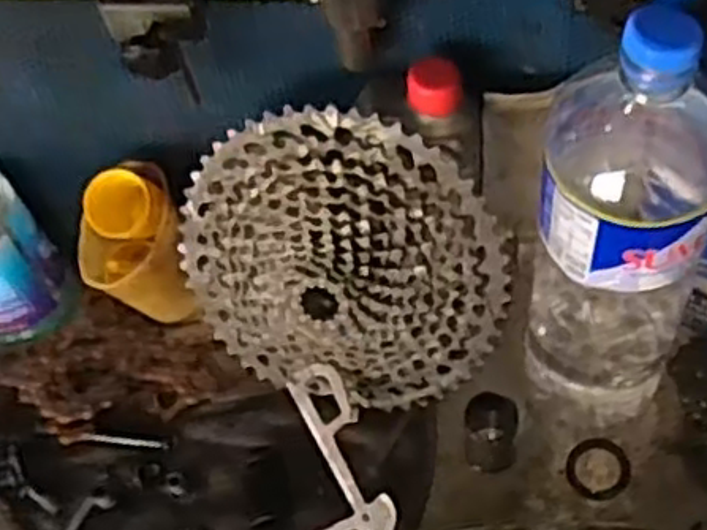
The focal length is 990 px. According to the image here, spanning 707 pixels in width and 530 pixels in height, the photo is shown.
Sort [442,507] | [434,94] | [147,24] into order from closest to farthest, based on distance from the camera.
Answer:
[147,24]
[434,94]
[442,507]

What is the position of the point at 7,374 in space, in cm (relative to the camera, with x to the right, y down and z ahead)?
(-21.9, 7.3, 68.5)

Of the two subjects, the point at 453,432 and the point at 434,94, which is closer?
the point at 434,94

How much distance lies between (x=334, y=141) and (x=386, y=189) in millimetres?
38

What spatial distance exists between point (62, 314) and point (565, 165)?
0.401 m

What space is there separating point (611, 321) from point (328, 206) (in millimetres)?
203

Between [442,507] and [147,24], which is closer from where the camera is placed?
[147,24]

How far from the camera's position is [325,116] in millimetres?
562

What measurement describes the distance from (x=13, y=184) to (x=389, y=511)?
0.997 feet

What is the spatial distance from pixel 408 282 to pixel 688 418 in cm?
20.9

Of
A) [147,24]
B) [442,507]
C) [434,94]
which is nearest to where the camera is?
[147,24]

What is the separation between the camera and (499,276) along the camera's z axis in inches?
22.54

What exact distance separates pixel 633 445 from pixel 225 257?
0.281 meters

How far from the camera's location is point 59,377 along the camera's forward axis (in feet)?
2.167

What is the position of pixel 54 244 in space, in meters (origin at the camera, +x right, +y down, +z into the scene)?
(-0.187, -0.011, 0.679)

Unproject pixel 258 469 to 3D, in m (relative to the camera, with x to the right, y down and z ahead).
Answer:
(-0.057, 0.128, 0.626)

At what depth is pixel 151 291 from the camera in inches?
25.21

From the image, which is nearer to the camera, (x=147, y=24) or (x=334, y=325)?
(x=147, y=24)

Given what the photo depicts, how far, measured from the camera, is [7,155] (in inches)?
25.58

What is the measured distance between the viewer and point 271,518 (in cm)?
59.7

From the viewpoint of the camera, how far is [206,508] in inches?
24.36

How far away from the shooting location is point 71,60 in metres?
0.608

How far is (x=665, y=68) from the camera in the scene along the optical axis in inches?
15.06
